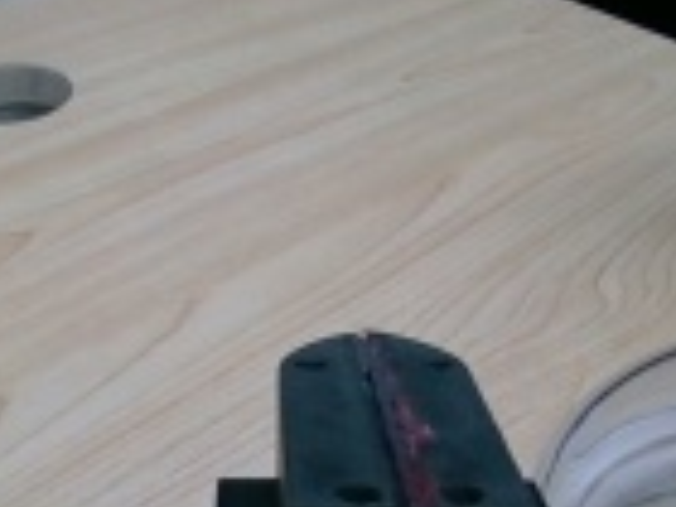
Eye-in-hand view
**Question:** Compute the depth of the spot at 480,267 in camera coordinates.
**Answer:** approximately 0.332 metres

**Question:** How much distance separates the camera from the spot at 325,364?
**Answer:** approximately 0.110 metres

**Question:** Which is nearest the camera out of the spot at 470,176 and the spot at 2,465?
**Answer:** the spot at 2,465

